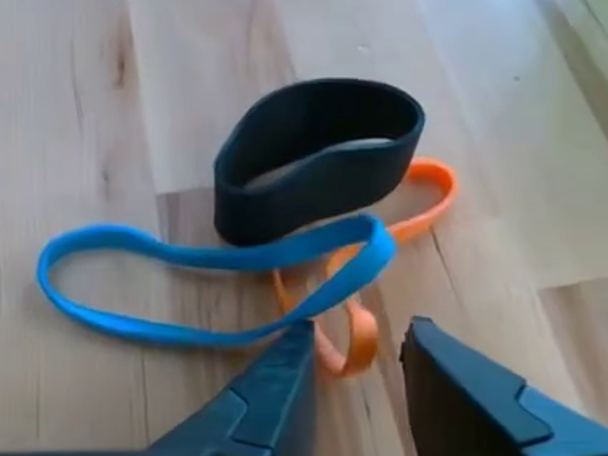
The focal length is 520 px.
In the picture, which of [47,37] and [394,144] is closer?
[394,144]

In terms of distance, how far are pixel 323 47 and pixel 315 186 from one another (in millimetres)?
63

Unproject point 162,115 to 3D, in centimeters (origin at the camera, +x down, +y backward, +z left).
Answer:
(-3.0, -14.3, 3.8)

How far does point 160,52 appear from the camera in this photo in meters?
0.152

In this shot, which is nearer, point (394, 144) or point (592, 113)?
point (394, 144)

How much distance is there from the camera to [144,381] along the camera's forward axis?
0.368 ft

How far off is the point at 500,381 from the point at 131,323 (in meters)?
0.078

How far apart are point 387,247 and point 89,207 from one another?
0.074 metres

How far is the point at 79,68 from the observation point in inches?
5.74

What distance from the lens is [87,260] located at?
0.122 m

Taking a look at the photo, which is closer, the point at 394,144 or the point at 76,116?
the point at 394,144

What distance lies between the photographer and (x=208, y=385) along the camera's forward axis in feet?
0.372

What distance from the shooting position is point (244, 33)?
0.159 meters

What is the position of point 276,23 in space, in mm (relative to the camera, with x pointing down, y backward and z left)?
(-62, -162, 8)

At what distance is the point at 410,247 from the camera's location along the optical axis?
134 mm

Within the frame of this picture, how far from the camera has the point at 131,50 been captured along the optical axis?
151 mm

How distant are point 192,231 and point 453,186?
0.224 feet

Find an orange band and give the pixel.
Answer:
[345, 324]
